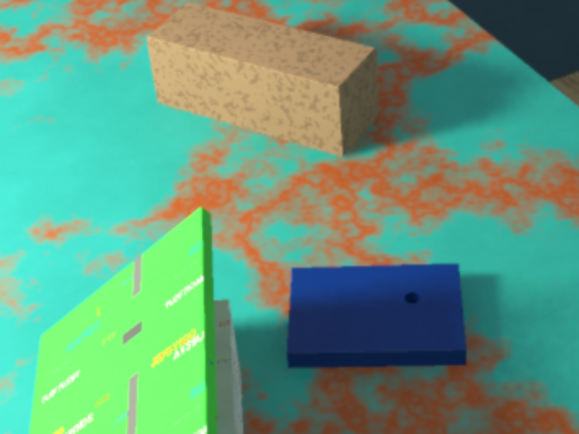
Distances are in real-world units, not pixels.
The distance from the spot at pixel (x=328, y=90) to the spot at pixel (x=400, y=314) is 7 in.
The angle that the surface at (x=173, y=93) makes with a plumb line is 0°.
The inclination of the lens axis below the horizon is 40°.
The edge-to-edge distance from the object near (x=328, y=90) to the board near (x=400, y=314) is 5 in.
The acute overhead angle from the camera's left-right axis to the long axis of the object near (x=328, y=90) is 31°.
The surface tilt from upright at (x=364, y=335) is 90°.
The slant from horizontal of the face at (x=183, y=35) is 0°.
